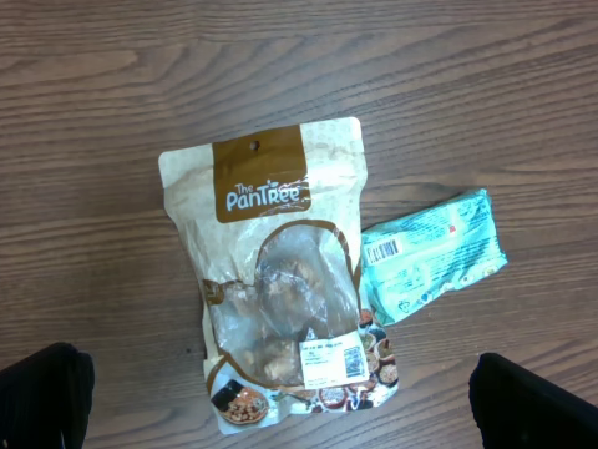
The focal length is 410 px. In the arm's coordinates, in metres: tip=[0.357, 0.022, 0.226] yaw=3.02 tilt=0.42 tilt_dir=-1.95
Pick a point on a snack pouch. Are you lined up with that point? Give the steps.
Snack pouch: at (278, 275)
Spot straight below the gripper: (247, 258)
Offset right in the picture ≈ 0.023 m
Offset up in the picture ≈ -0.013 m
Picture right, in the arm's axes = (cos(yaw), sin(yaw)) = (cos(3.02), sin(3.02)) = (-0.993, 0.121)
Picture up, in the arm's axes = (-sin(yaw), cos(yaw)) = (-0.121, -0.993)
Move = offset right · picture right + offset up · picture up = 0.023 · (-0.993, 0.121) + (-0.013) · (-0.121, -0.993) = (-0.021, 0.016) m
Goal = tip + move = (0.357, 0.022) + (-0.021, 0.016) = (0.336, 0.038) m
Length of the move = √((-0.021)² + 0.016²) = 0.026 m
Lined up (within 0.02 m)? 0.026 ≥ 0.02, so no
